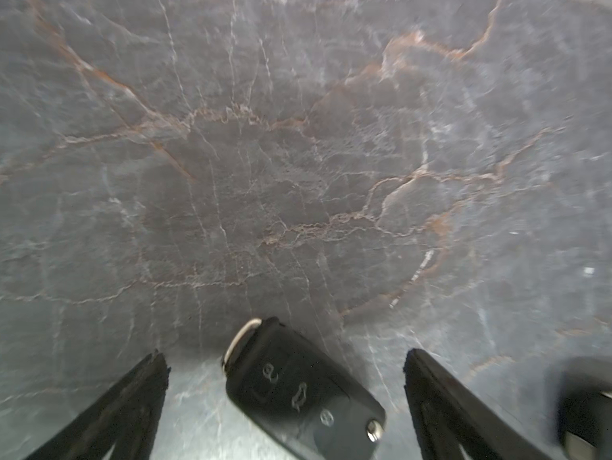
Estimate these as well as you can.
(1) Point the gripper at the car key at pixel column 301, row 398: going by the camera picture, up or down?
Solution: down
(2) Compute the lateral displacement of the car key at pixel column 301, row 398 from the center of the fingertips.
Solution: right 0.6 centimetres
